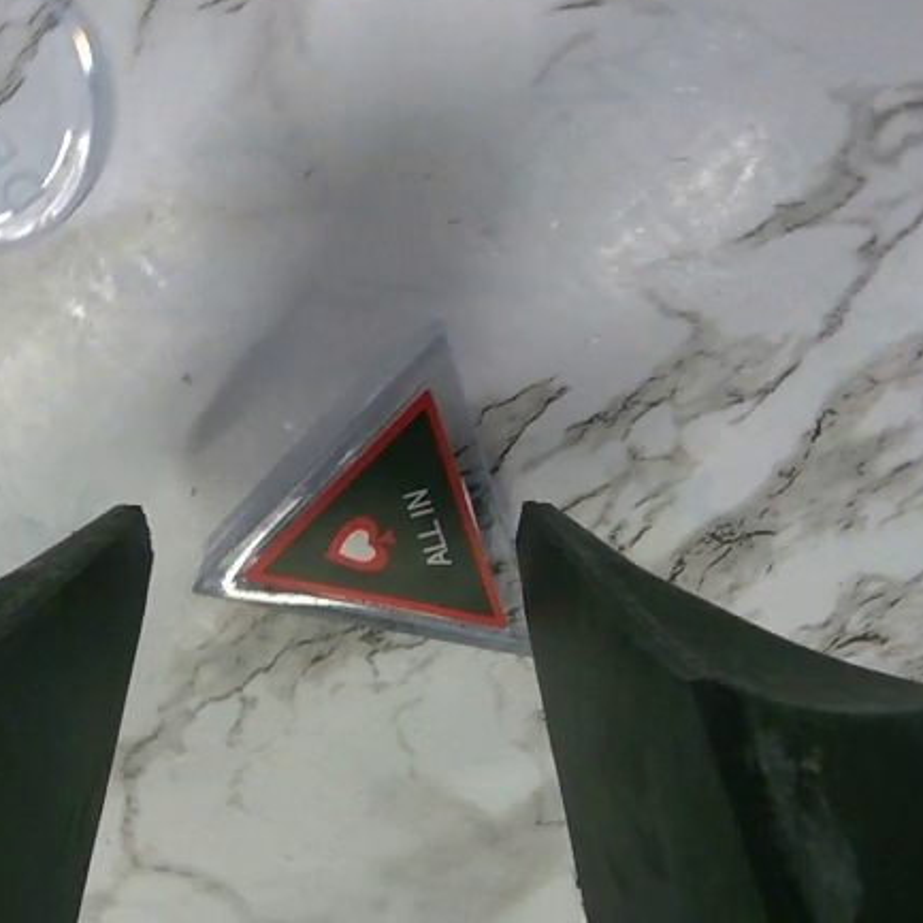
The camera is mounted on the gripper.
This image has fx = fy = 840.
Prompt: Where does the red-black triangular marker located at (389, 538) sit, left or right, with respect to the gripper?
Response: Right.

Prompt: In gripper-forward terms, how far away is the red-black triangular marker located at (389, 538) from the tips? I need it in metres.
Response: ~0.007 m.

